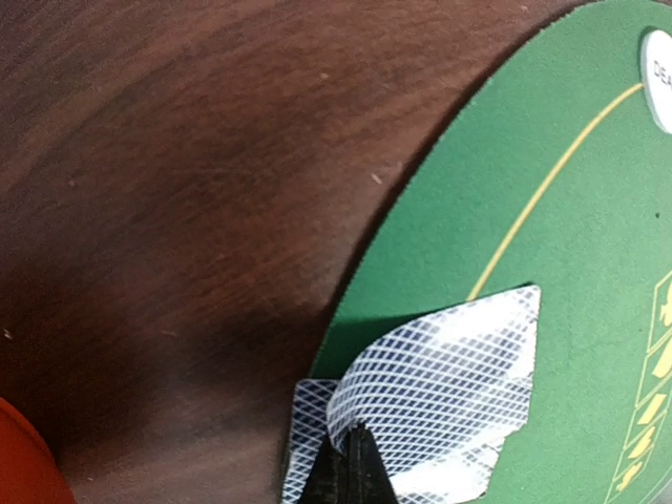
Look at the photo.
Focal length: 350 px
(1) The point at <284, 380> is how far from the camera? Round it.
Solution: Roughly 10cm from the viewpoint.
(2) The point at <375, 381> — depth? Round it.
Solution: Approximately 9cm.
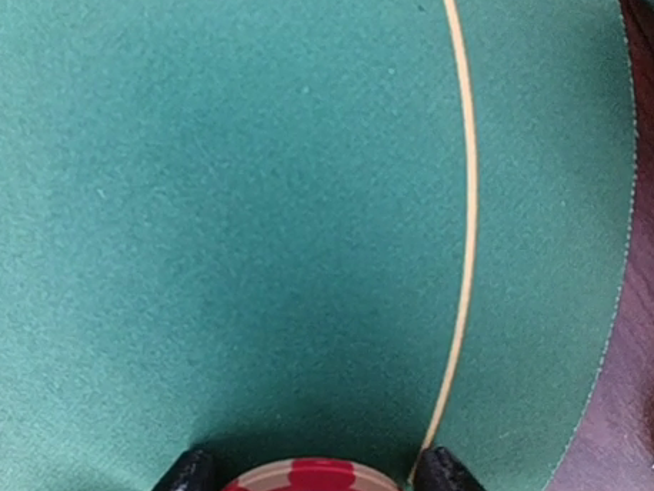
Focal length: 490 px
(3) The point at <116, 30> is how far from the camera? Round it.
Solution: Roughly 7cm from the viewpoint.
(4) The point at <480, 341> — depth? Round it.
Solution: Approximately 9cm.
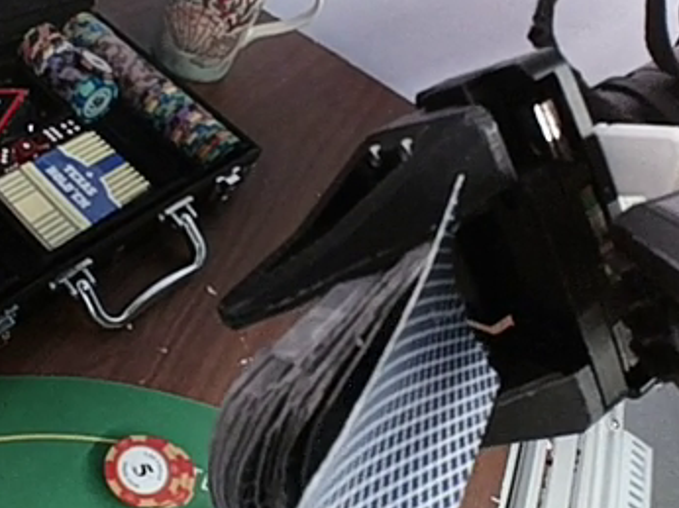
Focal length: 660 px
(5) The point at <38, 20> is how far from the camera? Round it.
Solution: Roughly 48cm from the viewpoint.
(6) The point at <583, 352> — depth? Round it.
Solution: Approximately 16cm.
